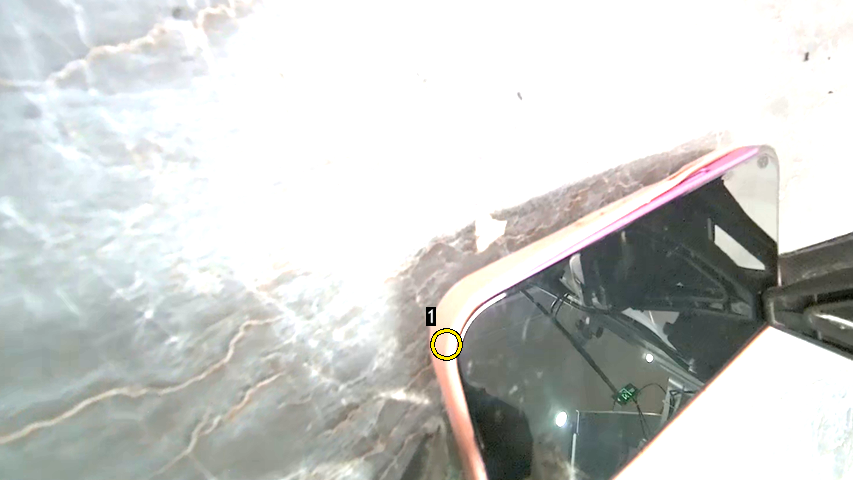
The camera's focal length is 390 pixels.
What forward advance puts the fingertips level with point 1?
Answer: 5 mm
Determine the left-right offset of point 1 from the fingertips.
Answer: left by 7 mm
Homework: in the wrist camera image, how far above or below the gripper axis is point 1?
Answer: up by 28 mm
